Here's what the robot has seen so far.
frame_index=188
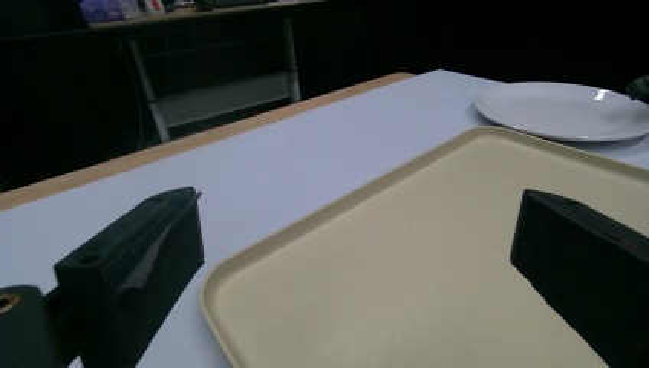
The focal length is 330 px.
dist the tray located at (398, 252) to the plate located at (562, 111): 373 mm
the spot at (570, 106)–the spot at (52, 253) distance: 633 mm
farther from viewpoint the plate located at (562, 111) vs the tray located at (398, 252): the plate
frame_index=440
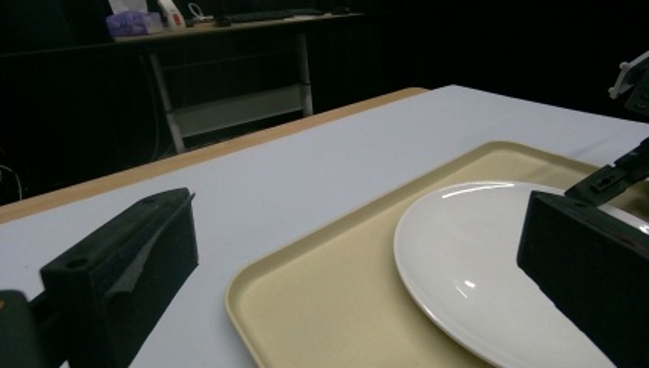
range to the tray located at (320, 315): 226 mm
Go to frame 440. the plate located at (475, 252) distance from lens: 264 mm
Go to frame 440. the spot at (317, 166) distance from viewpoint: 416 mm
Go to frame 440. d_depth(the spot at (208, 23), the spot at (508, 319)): 1045 mm
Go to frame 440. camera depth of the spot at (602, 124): 470 mm
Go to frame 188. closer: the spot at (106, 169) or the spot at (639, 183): the spot at (639, 183)
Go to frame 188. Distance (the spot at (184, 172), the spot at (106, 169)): 139 mm
